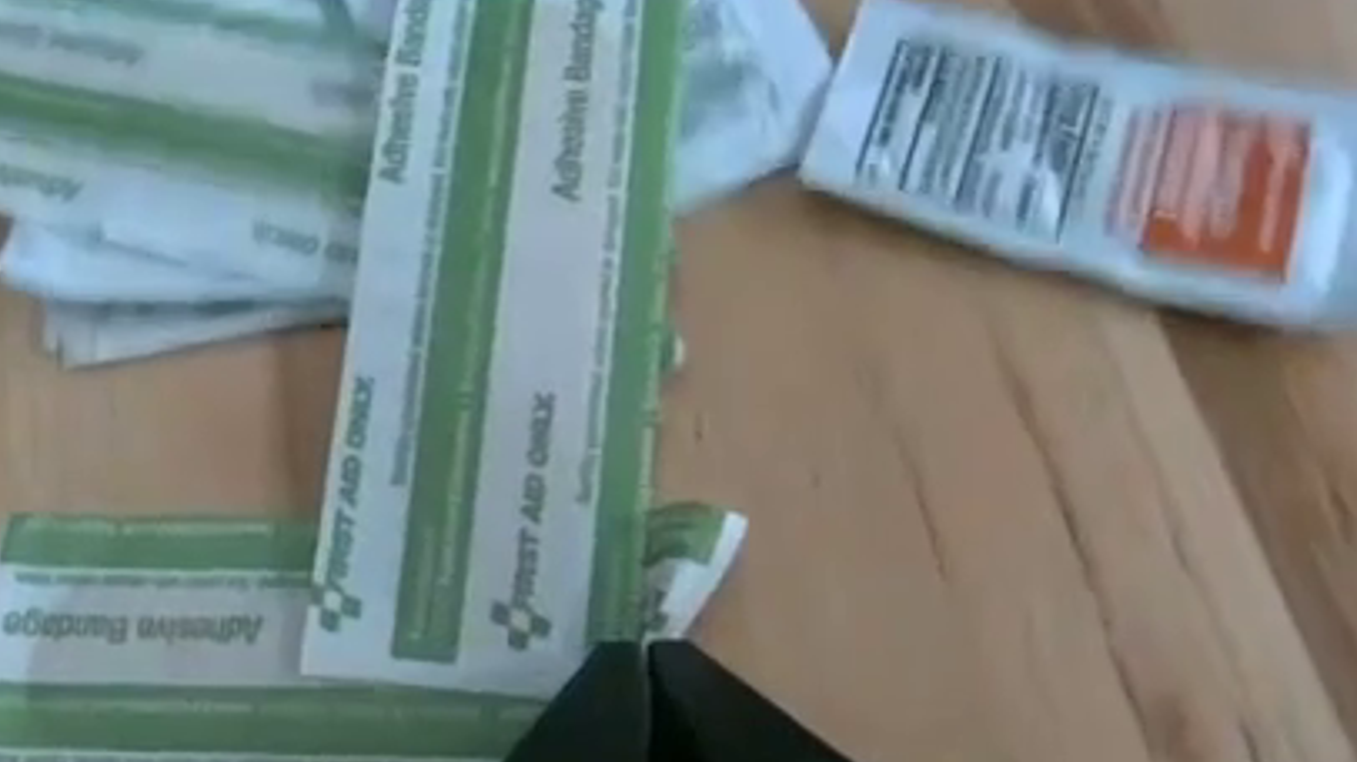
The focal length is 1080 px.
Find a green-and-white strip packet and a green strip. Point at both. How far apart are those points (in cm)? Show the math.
Green-and-white strip packet: pixel (509, 325), depth ≈ 10.7 cm
Green strip: pixel (479, 198), depth ≈ 11.1 cm
Offset in the image plane ≈ 1.4 cm
Depth offset = 11.1 − 10.7 = 0.4 cm
Straight-line distance = √(offset in the image plane² + depth offset²) = √(1.4² + 0.4²) = 1.5 cm
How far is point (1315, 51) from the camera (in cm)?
10.9
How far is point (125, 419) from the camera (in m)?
0.111
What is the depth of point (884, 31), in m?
0.113
